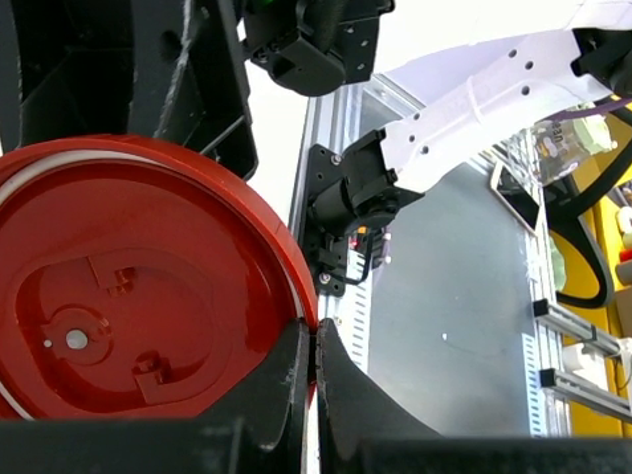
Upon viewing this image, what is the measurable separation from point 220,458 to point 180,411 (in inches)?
5.20

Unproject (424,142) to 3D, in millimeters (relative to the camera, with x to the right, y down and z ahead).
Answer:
(102, -88, 494)

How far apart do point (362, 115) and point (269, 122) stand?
0.186 meters

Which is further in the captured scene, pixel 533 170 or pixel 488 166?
pixel 533 170

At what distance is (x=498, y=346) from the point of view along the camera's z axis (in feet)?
2.636

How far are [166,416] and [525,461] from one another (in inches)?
5.76

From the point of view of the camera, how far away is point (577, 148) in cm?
100.1

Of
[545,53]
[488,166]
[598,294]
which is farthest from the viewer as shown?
[598,294]

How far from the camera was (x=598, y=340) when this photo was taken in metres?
0.964

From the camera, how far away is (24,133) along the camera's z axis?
0.170 meters

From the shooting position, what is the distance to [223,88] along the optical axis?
192mm

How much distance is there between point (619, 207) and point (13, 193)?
292.0 cm

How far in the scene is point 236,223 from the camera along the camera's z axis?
0.466ft

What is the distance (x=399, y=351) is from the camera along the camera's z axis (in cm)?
65.8

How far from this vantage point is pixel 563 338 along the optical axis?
958 millimetres

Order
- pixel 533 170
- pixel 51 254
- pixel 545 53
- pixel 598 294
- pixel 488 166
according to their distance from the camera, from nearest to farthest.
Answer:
pixel 51 254 → pixel 545 53 → pixel 488 166 → pixel 533 170 → pixel 598 294

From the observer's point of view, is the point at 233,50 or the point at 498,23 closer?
the point at 233,50

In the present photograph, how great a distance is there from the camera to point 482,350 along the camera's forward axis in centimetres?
77.5

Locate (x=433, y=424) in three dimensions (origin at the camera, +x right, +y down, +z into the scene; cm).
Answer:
(15.1, 23.9, 65.0)

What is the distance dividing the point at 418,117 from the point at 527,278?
0.553m

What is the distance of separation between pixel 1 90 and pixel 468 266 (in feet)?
2.454

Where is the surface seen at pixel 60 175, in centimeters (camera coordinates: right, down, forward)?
(-7.0, -1.7, 14.1)

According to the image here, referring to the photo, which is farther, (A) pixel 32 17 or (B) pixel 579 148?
(B) pixel 579 148
